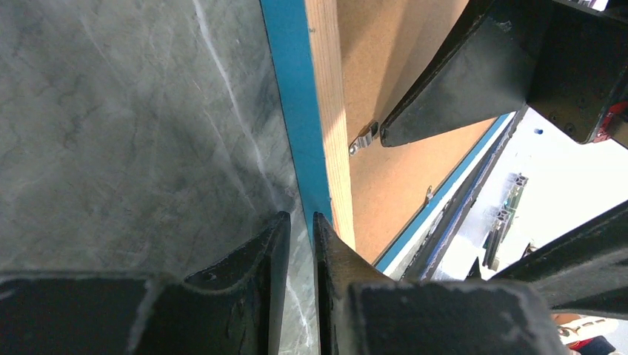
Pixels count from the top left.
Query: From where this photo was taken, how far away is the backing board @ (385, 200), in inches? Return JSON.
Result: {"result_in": 8.4}
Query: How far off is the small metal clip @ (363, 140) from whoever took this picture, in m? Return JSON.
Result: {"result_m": 0.159}
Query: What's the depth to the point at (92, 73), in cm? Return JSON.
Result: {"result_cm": 7.6}
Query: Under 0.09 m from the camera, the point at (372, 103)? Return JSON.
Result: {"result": false}
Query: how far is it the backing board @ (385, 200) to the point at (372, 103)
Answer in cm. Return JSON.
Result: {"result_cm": 8.1}
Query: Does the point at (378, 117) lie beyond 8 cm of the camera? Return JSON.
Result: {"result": true}
